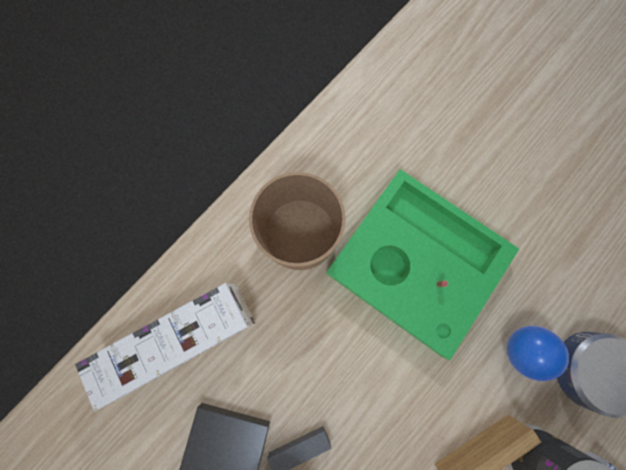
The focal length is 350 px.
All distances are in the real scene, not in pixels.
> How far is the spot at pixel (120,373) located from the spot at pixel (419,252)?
about 337 mm
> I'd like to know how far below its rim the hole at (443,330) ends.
about 5 mm
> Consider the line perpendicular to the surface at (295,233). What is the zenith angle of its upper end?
about 0°
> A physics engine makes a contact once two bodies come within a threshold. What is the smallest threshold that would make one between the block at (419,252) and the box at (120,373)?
about 100 mm
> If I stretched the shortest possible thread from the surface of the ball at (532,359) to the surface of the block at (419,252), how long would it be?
about 43 mm
